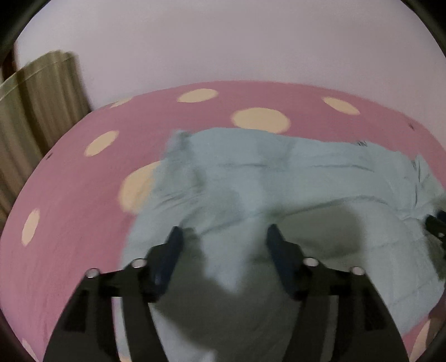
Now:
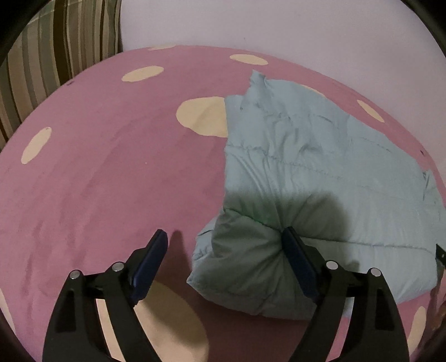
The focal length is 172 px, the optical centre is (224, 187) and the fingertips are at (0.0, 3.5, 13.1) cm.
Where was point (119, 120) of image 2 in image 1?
[81, 206]
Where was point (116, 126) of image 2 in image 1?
[80, 213]
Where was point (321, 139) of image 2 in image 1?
[241, 198]
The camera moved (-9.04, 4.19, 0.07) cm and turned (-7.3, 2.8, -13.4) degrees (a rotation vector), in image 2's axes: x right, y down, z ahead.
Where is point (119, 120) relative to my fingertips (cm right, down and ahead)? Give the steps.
Same point in image 1: (81, 206)
Lens distortion: too large to triangulate
Depth by eye ≈ 18.6 cm
Right of the camera ≈ -14.2 cm
Down from the camera ≈ -9.0 cm
From the fingertips = (right, down, depth) - fingertips = (-14.2, -9.0, 18.6) - (0.0, 3.5, 13.1) = (-14.2, -12.5, 5.5) cm
Would the fingertips close on that exact spot? no
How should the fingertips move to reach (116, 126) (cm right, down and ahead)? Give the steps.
Same point in image 1: (80, 213)
Lens distortion: too large to triangulate
Depth by eye ≈ 17.9 cm
Right of the camera ≈ -13.9 cm
Down from the camera ≈ -7.8 cm
From the fingertips = (right, down, depth) - fingertips = (-13.9, -7.8, 17.9) - (0.0, 3.5, 13.1) = (-13.9, -11.3, 4.8) cm
Would the fingertips close on that exact spot? no
